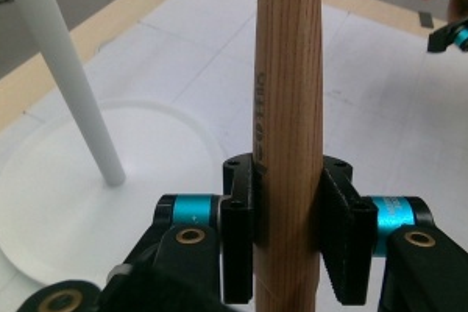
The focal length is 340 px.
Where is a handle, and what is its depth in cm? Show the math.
Pixel: (287, 120)
Opposite edges: (255, 158), (322, 158)
Span in the image = 322 - 255 = 67 px
Physical span: about 1.7 cm
Depth = focal length * physical span / span in the image = 340 * 1.7 / 67 = 8.6 cm
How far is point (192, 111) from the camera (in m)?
0.39
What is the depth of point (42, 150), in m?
0.33
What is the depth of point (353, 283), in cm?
7.2
